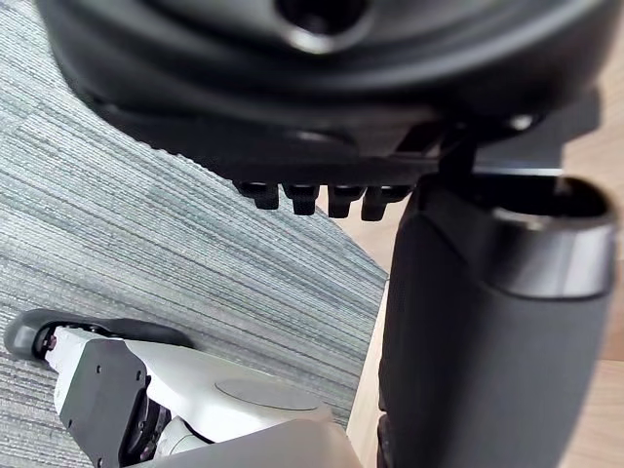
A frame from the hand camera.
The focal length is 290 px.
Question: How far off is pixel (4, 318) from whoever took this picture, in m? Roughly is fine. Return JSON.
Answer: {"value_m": 0.31}

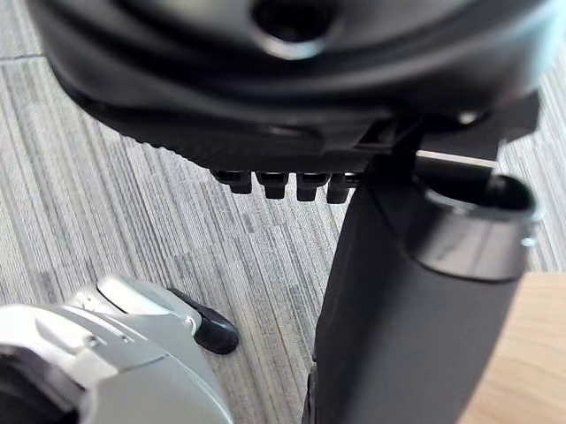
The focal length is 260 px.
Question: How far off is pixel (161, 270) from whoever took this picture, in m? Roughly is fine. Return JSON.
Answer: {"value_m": 0.53}

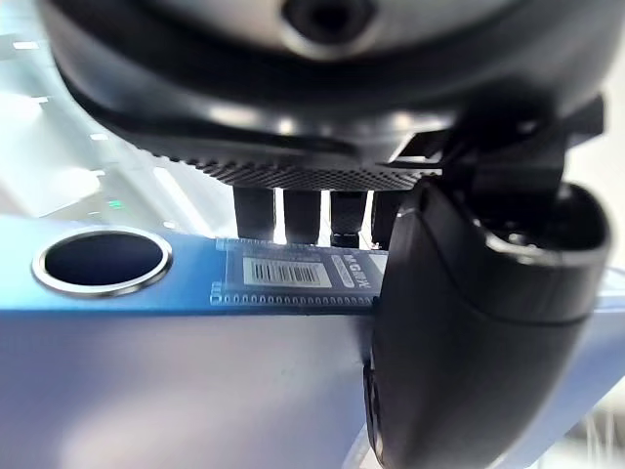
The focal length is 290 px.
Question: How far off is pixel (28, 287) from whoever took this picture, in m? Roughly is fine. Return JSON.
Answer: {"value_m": 0.07}

